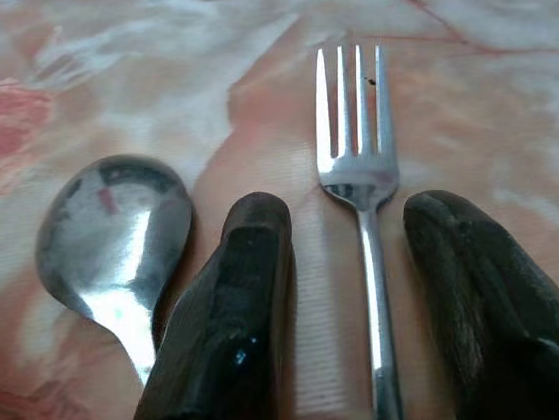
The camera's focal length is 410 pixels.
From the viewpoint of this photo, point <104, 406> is 3.6 in away.
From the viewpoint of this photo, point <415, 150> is 4.9 in away.
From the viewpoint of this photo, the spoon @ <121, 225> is 4.2 in away.
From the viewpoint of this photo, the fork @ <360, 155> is 4.8 in away.
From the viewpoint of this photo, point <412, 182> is 4.7 in away.
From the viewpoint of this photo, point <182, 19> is 7.1 in away.
